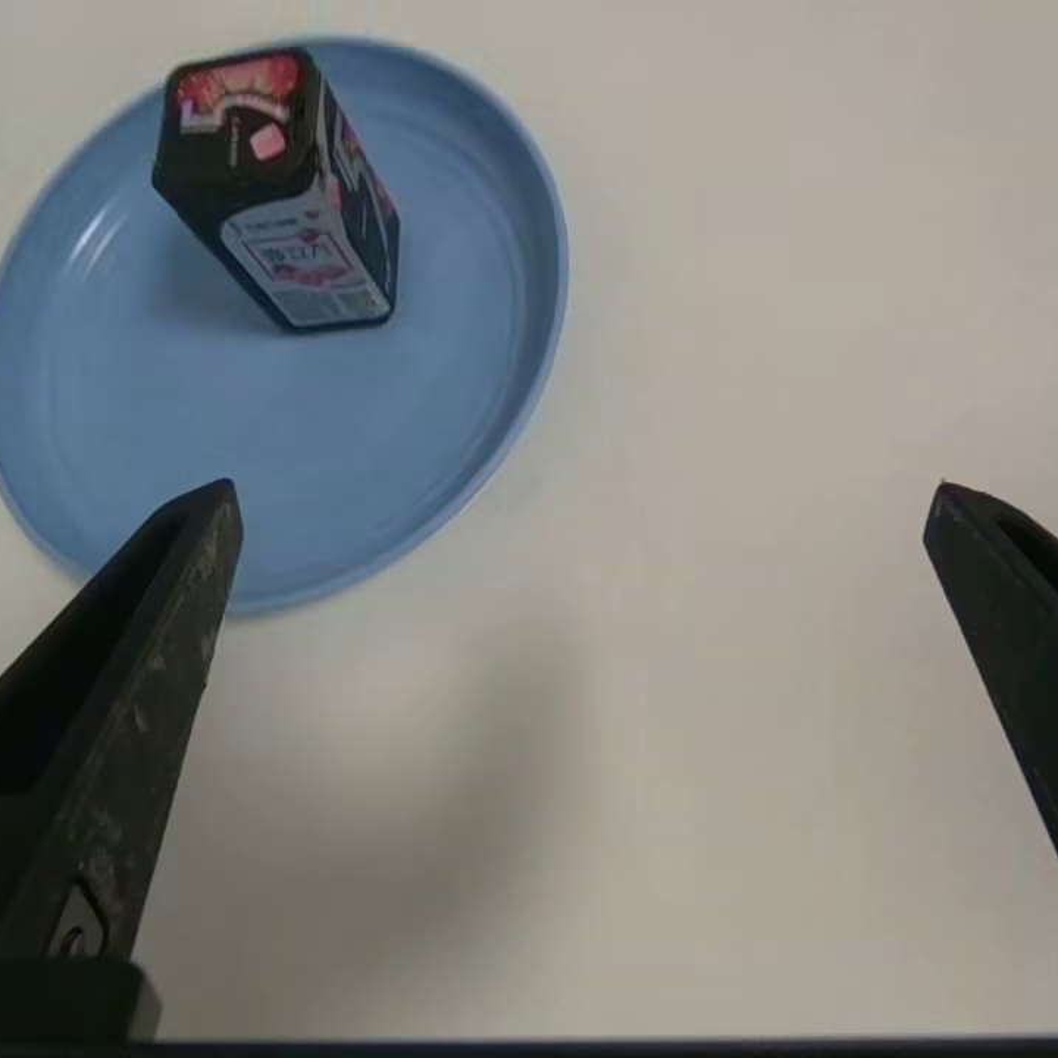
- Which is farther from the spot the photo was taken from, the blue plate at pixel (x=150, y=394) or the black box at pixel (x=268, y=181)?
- The blue plate.
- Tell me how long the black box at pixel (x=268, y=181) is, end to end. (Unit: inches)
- Roughly 3.3 inches.
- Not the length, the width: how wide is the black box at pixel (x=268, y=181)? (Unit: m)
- Roughly 0.052 metres.
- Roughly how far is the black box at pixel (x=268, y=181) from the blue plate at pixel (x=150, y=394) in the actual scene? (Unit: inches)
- Roughly 4.4 inches.
